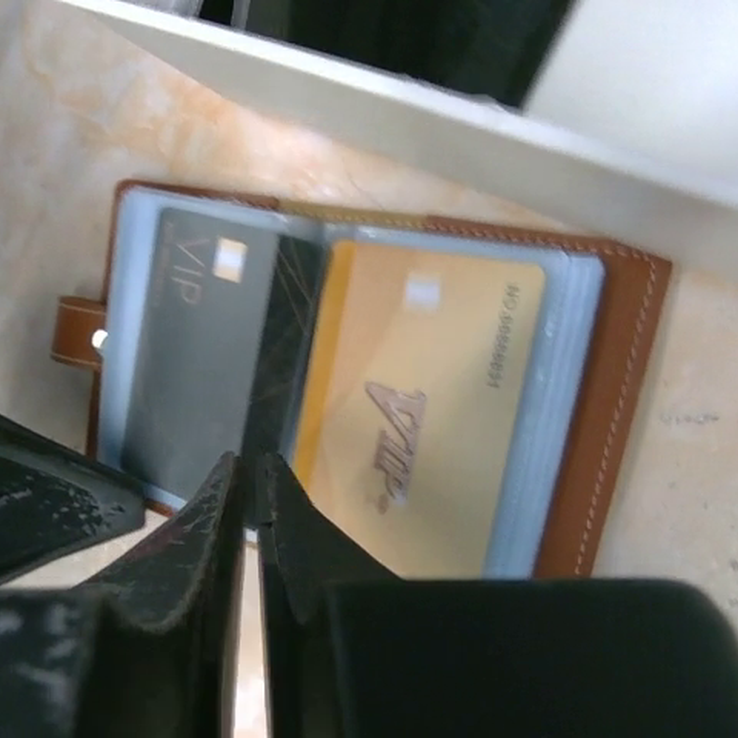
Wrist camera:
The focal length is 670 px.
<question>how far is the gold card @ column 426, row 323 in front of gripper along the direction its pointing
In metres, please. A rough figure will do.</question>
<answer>~0.04 m</answer>
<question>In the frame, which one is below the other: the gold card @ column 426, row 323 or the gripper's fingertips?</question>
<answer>The gripper's fingertips</answer>
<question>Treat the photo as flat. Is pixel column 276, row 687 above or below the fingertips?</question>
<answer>Below</answer>
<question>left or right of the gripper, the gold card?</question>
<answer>Right</answer>
